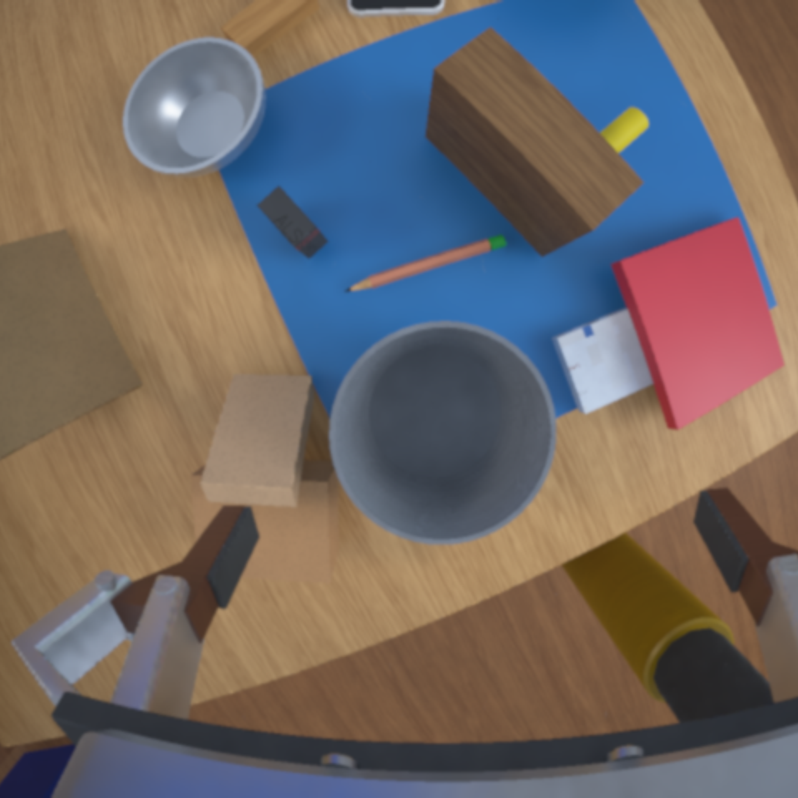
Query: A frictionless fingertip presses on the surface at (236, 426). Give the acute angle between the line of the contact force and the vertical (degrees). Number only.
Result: 50
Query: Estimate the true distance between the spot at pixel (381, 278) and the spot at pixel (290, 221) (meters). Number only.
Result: 0.076
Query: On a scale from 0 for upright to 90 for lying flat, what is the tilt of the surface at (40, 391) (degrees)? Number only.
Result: 32
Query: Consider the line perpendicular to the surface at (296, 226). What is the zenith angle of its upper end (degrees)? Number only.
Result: 1
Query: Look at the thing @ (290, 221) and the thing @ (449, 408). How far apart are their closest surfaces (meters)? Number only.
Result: 0.079
